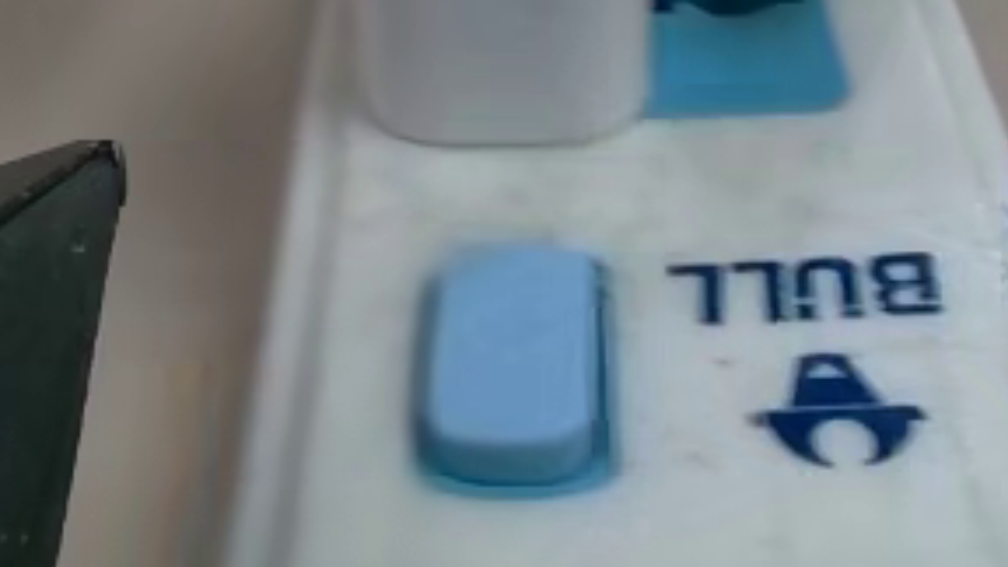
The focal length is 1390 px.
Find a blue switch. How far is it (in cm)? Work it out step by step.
Pixel: (516, 397)
Edges: (418, 371), (607, 371)
Size in pixels = 607 - 418 = 189 px
Real size ≈ 1.3 cm
Distance = focal length × real size / size in pixels = 1390 × 1.3 / 189 = 9.6 cm
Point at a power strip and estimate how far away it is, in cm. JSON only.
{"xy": [778, 537], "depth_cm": 8.5}
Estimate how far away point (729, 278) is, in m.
0.101
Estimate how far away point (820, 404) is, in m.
0.092
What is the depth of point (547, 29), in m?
0.107
